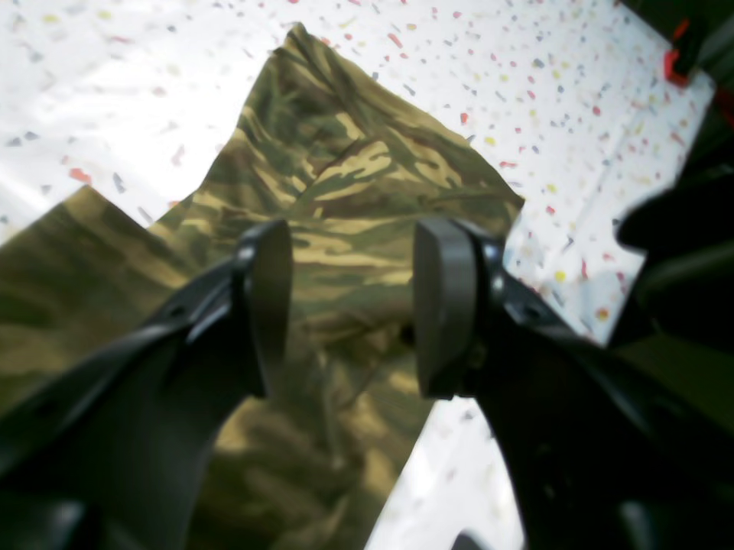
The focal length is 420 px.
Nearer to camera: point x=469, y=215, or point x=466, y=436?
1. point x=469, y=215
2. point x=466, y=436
2
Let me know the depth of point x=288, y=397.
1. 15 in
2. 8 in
2
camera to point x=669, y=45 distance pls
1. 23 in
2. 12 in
1
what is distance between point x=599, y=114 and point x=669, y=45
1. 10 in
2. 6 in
1
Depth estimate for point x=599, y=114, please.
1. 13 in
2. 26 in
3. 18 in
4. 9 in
3
